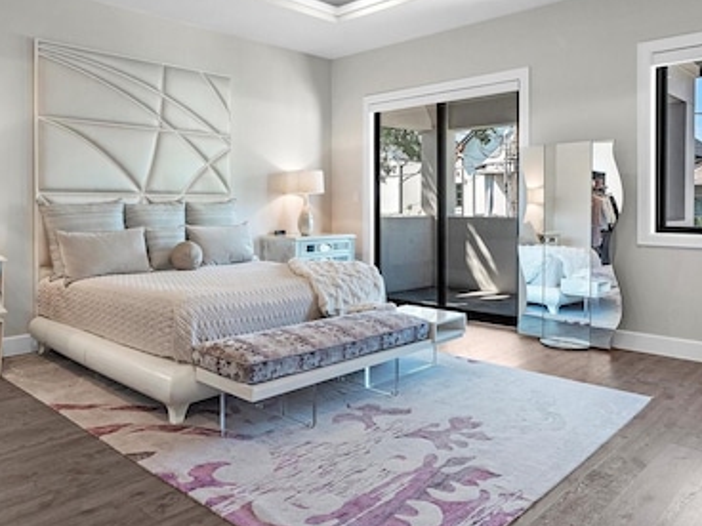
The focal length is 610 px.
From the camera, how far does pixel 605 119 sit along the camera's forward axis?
16.9ft

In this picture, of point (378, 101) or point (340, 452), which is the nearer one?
point (340, 452)

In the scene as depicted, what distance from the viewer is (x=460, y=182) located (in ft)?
21.3

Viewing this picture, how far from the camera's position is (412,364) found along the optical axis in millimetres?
4497

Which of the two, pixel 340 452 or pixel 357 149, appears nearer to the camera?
pixel 340 452

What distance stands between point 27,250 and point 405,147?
405cm

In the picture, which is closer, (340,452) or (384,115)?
(340,452)

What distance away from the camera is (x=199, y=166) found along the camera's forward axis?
18.5ft

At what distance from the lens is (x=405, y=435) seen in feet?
10.5

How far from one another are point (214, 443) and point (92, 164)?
291 cm

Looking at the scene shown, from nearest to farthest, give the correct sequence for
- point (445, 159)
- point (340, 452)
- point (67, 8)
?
point (340, 452) < point (67, 8) < point (445, 159)

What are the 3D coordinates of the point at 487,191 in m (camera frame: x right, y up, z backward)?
(1.35, 0.75, -6.32)

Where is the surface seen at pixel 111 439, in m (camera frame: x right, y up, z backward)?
(-1.20, -0.87, -3.01)

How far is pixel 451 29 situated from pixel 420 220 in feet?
6.64

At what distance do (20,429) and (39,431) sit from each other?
114 millimetres

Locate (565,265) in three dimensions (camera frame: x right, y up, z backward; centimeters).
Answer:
(173, 0, -526)

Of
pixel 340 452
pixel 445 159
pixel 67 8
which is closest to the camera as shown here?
pixel 340 452

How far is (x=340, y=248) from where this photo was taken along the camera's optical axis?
6.65 metres

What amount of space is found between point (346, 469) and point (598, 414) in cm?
161

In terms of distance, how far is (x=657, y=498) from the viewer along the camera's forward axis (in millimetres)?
2691

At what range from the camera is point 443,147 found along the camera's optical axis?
6.50 m

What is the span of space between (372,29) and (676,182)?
2977 mm

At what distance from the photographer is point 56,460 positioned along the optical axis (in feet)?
9.05
